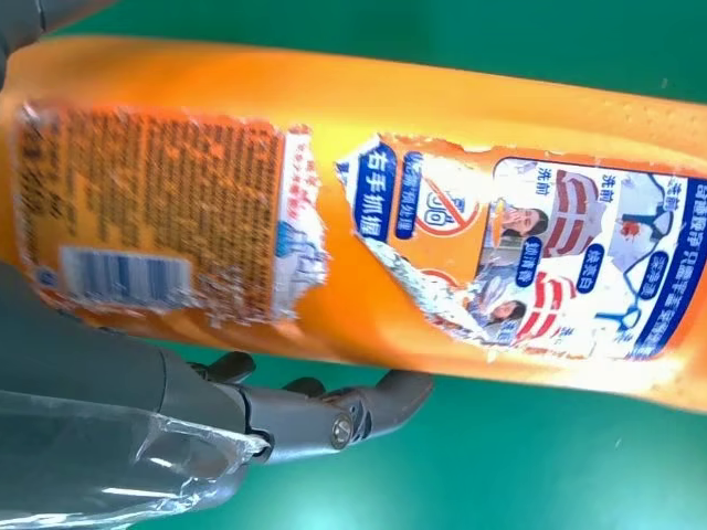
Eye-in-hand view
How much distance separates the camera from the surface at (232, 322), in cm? 12.7 cm
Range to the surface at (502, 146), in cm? 11.6 cm
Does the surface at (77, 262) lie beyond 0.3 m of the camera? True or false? false
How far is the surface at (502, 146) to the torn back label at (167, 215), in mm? 82 mm
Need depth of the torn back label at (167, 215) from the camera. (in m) 0.113 m
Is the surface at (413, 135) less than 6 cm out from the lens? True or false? false
